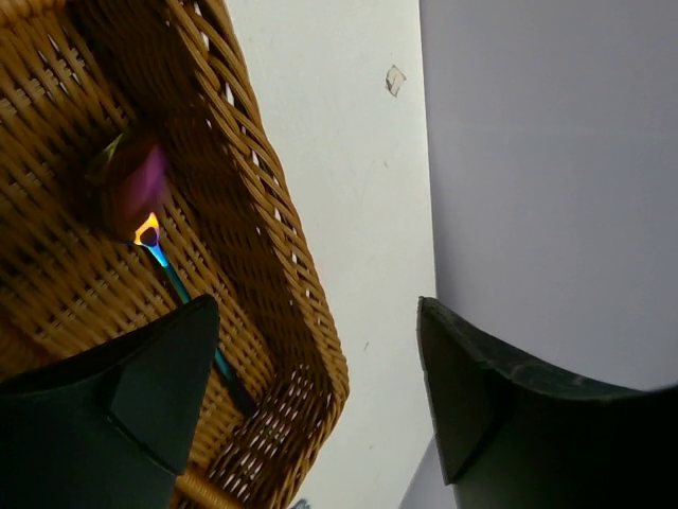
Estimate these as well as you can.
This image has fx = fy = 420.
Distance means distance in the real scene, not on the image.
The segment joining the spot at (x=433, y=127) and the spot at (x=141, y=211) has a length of 337 mm.
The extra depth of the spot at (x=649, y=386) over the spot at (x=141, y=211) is 356 mm.
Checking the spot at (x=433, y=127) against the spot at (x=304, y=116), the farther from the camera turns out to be the spot at (x=433, y=127).
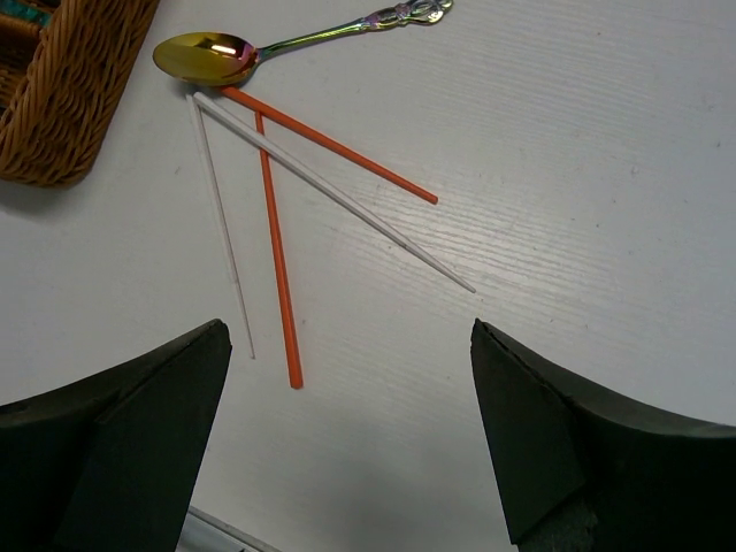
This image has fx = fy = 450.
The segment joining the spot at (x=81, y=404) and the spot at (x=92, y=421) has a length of 5 mm.
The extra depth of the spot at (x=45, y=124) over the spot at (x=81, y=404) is 211 mm.
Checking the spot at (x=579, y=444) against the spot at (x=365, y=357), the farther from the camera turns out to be the spot at (x=365, y=357).
